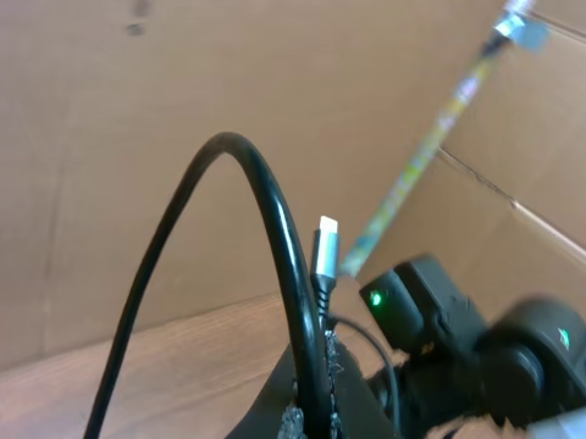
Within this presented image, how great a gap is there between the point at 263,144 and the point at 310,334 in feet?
1.826

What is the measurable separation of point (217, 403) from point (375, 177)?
1.766 ft

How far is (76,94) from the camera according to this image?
16.64 inches

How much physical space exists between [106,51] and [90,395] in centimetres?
50.1

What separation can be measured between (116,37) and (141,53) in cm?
2.8

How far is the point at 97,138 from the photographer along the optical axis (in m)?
0.465

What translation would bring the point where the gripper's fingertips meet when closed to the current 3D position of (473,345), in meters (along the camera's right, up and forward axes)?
(0.120, -0.054, 0.172)

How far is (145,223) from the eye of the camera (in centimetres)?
59.2

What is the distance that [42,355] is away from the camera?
2.105ft

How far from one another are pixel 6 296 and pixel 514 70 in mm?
936

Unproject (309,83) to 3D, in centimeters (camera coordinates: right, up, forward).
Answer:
(2.5, 19.8, 57.8)

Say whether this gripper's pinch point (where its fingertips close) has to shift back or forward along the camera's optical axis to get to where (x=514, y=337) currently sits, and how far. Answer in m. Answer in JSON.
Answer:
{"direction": "forward", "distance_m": 0.144}

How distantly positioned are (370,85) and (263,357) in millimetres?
550

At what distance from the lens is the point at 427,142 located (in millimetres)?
885

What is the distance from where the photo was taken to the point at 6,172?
0.439 meters

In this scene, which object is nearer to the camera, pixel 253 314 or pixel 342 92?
pixel 342 92

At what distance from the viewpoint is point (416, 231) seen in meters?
0.959

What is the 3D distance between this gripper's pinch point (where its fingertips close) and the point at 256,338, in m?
0.764

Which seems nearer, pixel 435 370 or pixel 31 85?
pixel 435 370

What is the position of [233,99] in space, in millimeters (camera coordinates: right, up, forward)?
(-77, 158, 528)

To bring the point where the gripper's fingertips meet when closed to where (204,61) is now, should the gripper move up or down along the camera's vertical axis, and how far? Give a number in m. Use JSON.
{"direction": "up", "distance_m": 0.219}

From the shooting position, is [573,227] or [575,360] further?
[573,227]

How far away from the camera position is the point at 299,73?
55.8 centimetres

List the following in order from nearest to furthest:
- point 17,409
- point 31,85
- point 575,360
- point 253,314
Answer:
1. point 575,360
2. point 31,85
3. point 17,409
4. point 253,314

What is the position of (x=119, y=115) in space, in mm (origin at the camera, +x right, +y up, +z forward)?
(-195, 118, 461)

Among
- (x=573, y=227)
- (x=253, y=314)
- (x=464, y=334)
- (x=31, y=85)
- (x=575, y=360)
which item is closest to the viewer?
(x=575, y=360)

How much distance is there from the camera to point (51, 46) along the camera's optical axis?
15.11 inches
